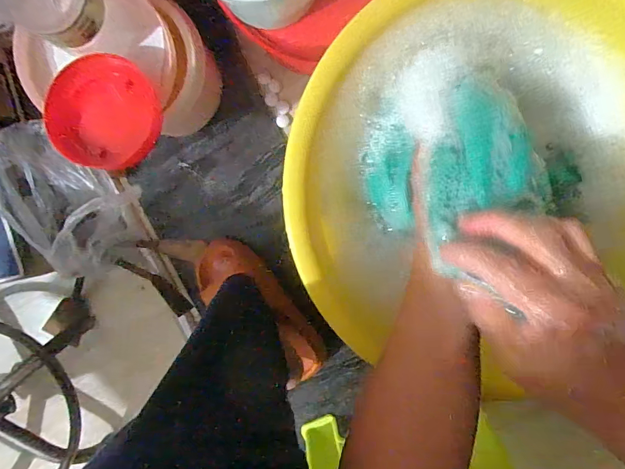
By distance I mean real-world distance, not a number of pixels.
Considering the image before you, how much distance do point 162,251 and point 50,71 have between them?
294 mm

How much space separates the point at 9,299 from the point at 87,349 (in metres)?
0.150

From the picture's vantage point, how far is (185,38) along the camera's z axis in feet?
1.469

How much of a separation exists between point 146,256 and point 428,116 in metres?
0.506

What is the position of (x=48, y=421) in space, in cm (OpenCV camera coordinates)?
(-47.8, 33.9, 72.4)

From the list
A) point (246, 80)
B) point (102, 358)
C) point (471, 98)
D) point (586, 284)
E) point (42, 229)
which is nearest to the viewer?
point (586, 284)

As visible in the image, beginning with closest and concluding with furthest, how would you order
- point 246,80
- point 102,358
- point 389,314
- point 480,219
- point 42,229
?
1. point 480,219
2. point 389,314
3. point 42,229
4. point 246,80
5. point 102,358

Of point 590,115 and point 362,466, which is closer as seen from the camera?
point 362,466

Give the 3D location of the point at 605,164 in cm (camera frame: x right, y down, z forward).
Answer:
(26.8, -6.4, 36.5)

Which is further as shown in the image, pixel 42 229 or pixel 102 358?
pixel 102 358

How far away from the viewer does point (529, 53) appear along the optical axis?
335mm

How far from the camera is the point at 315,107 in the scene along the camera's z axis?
295mm

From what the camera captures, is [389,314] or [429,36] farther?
[389,314]

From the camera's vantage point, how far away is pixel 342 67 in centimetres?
29.7

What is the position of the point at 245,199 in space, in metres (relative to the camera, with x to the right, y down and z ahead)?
(-0.112, -0.058, 0.666)

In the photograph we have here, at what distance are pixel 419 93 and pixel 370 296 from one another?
17.2 cm

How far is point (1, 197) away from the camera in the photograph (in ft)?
1.691

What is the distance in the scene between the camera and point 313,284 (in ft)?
1.048

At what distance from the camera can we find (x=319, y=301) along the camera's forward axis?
0.322m

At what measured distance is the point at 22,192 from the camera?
531 millimetres

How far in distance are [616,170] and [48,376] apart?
83.8 cm

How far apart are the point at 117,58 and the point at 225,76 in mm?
182

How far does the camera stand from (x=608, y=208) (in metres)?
0.366
